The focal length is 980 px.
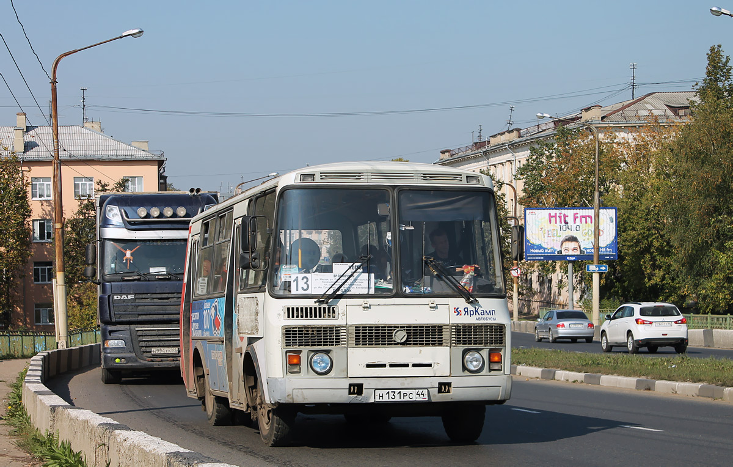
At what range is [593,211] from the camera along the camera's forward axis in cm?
5284

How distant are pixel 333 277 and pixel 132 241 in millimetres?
10708

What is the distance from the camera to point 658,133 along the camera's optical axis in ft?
222

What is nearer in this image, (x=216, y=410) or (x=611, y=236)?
(x=216, y=410)

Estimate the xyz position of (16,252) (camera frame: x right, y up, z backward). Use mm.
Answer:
(-25015, -1333, -69812)

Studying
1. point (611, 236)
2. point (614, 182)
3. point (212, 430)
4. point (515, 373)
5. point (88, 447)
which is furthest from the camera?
point (614, 182)

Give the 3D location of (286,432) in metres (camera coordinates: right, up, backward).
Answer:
(-0.79, -1.98, -9.72)

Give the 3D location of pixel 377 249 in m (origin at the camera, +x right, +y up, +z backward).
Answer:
(0.11, -0.15, -9.43)

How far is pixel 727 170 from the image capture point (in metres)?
48.0

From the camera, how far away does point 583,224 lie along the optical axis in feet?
173

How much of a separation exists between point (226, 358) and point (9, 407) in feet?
16.3

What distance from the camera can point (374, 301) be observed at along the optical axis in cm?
925

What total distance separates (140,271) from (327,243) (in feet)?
34.3

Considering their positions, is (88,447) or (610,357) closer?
(88,447)

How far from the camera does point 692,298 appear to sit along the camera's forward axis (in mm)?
59375

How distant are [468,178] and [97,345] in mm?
22701

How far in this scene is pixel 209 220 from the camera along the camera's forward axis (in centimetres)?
1289

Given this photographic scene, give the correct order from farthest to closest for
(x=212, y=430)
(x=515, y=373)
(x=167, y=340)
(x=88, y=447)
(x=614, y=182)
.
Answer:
(x=614, y=182) > (x=515, y=373) > (x=167, y=340) > (x=212, y=430) > (x=88, y=447)

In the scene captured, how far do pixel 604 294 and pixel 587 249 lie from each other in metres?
13.9

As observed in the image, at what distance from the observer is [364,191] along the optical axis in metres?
9.68

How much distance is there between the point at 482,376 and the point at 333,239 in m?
1.94

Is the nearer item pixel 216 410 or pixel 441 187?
pixel 441 187

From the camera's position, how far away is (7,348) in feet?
115
